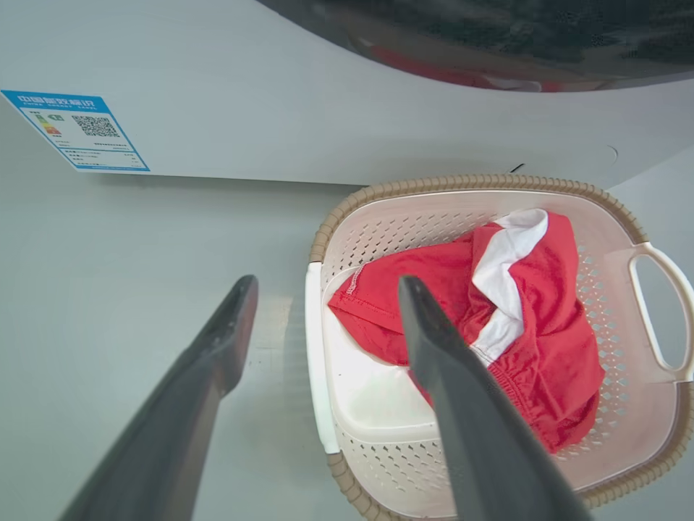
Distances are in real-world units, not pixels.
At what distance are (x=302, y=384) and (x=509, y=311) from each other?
0.652 ft

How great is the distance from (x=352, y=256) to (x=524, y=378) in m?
0.171

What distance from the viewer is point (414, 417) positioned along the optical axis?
326 millimetres

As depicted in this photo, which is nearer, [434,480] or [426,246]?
[434,480]

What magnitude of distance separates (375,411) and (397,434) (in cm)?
2.8

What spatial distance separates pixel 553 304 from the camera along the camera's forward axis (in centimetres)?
29.4

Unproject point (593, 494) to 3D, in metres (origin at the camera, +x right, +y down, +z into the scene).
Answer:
(0.161, 0.153, 0.224)

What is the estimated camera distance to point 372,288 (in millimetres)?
336

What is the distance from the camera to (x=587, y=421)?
28.4 cm

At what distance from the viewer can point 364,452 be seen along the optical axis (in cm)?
26.8

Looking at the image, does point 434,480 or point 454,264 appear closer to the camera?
point 434,480

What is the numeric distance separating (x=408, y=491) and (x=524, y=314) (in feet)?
0.515

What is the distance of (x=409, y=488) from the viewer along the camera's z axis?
0.229 metres

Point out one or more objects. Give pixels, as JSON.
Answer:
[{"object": "laundry basket", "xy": [477, 182]}]

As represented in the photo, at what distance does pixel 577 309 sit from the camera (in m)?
0.311

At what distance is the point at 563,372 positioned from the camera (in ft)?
0.938

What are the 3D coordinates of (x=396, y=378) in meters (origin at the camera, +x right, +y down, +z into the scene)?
(0.048, 0.115, 0.341)
